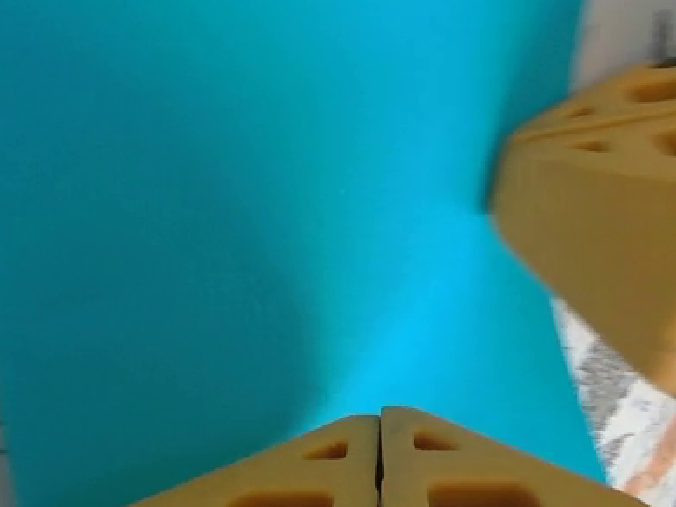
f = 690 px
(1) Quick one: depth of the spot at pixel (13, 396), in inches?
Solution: 2.8 in from the camera.
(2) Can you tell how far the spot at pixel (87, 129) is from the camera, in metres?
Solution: Roughly 0.064 m from the viewpoint.
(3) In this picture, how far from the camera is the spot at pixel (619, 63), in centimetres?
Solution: About 12.6 cm.
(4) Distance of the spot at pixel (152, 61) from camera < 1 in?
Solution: No.
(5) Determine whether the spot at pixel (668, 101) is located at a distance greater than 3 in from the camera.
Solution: Yes.
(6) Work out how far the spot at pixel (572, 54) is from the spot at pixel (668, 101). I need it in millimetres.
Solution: Roughly 19 mm in a straight line.
